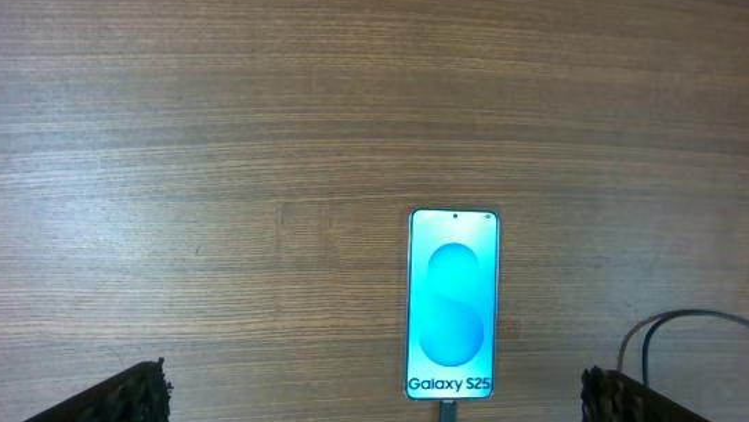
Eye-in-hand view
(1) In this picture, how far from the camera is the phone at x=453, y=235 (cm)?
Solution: 34.7 cm
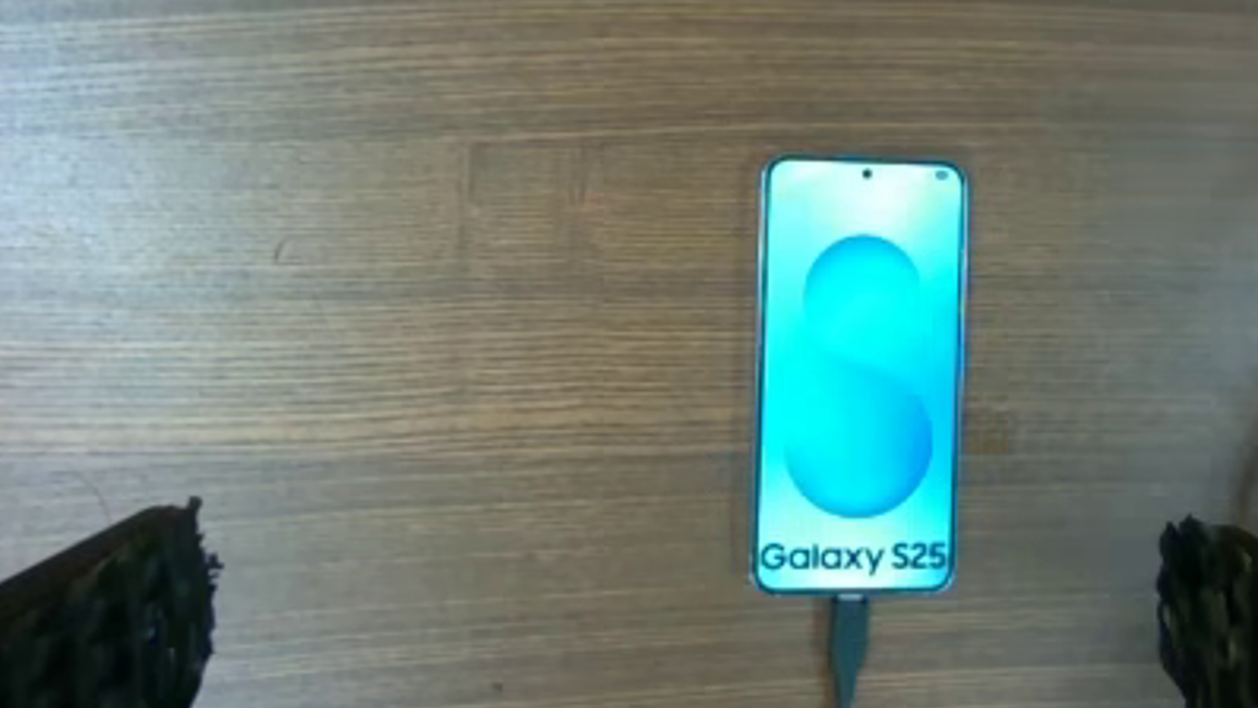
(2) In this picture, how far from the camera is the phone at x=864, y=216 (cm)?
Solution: 34.7 cm
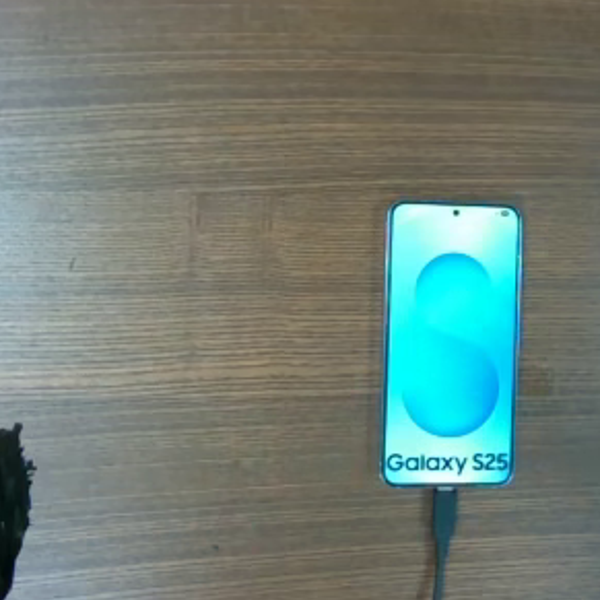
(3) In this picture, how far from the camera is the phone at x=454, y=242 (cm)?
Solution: 34.7 cm
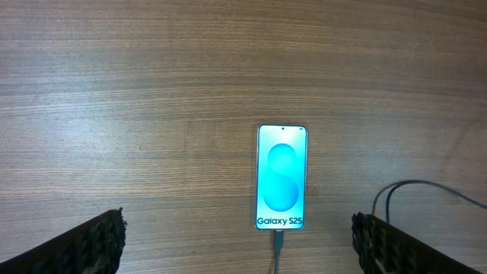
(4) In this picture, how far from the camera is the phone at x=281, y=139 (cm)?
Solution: 34.6 cm
